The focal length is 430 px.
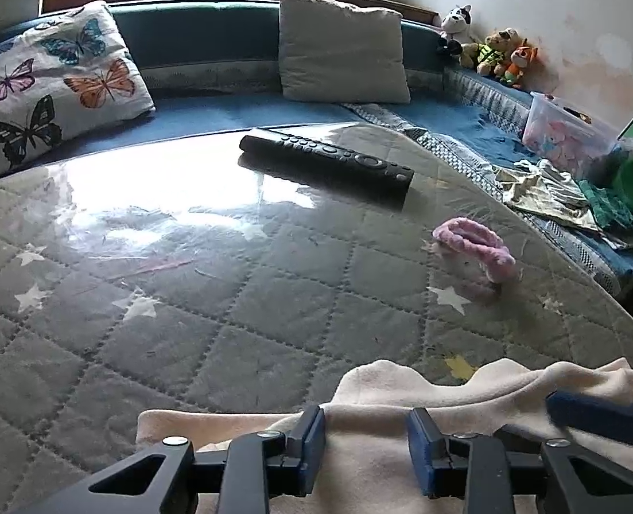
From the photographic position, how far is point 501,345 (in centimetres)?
24.8

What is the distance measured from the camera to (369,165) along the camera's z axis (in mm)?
381

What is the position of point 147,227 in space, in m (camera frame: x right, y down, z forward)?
(-0.121, -0.024, 0.291)

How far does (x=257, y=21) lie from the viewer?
61.20 inches

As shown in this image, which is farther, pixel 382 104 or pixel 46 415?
pixel 382 104

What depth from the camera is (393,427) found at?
16.2 cm

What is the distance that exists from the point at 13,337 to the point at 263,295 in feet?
0.510

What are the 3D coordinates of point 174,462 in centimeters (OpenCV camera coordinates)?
(-3.5, 4.7, 8.8)

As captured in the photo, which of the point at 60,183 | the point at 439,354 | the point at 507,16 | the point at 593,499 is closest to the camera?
the point at 593,499

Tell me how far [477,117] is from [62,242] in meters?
1.900

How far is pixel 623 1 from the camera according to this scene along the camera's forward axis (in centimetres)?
124.0

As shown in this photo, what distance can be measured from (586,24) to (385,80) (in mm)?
984

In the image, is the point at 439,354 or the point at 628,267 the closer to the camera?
the point at 439,354

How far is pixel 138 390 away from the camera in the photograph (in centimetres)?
18.8

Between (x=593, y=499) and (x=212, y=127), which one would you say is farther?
(x=212, y=127)

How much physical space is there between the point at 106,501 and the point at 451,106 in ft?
6.797

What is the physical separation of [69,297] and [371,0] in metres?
2.582

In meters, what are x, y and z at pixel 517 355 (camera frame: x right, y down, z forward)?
(0.126, 0.060, 0.242)

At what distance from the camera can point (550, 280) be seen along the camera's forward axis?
12.51 inches

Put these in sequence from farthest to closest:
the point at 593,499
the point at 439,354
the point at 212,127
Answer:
the point at 212,127 > the point at 439,354 > the point at 593,499

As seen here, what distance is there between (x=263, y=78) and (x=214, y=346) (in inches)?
65.65

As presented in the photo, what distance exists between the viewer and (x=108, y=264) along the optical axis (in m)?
0.255

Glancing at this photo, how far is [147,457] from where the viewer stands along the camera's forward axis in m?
0.091
